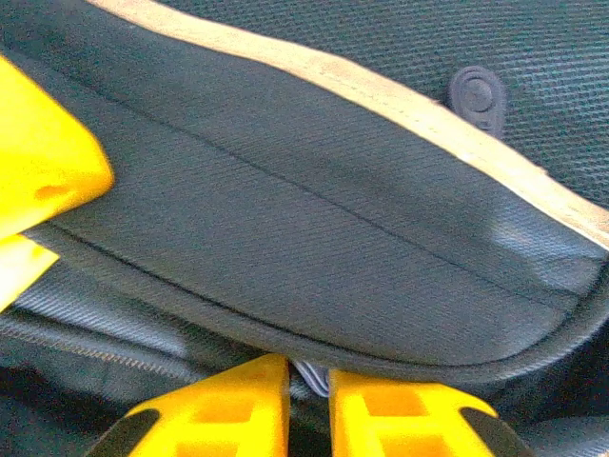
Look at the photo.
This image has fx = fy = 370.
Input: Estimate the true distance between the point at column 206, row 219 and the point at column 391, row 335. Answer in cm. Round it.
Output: Approximately 4 cm
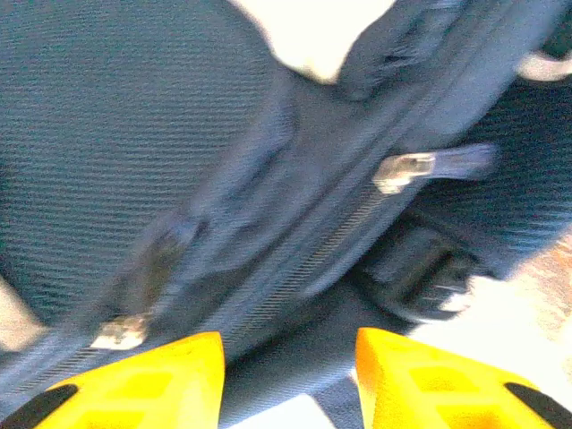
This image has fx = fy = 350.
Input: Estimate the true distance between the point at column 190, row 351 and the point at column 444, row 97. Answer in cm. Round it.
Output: Approximately 11 cm
